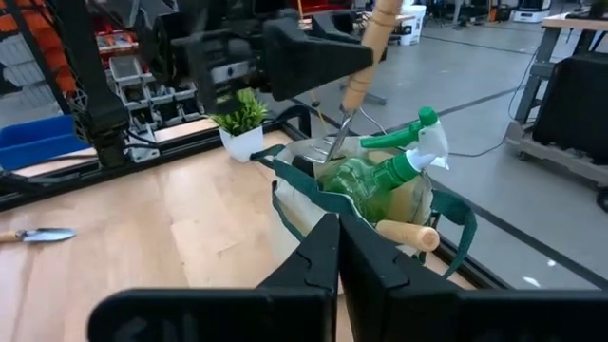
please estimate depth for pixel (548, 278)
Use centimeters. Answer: 132.4 centimeters
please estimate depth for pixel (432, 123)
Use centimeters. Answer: 27.5 centimeters
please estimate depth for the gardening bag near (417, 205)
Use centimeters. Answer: 30.5 centimeters
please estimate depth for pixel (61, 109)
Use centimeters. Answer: 235.3 centimeters
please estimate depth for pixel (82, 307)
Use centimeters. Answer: 38.1 centimeters
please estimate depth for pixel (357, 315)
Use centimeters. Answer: 7.8 centimeters
